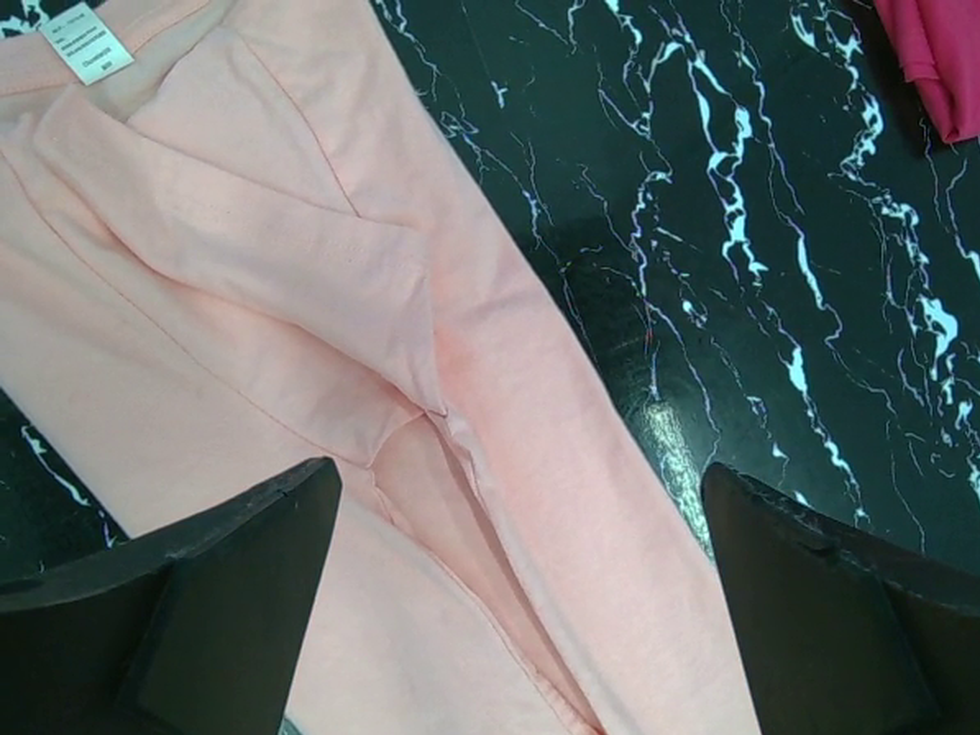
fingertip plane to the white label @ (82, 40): 24cm
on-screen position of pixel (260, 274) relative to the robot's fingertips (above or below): above
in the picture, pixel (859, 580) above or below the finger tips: below
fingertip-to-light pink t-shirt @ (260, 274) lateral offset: left 13cm
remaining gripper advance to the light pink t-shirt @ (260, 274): 16cm
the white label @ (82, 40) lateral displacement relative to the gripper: left 21cm
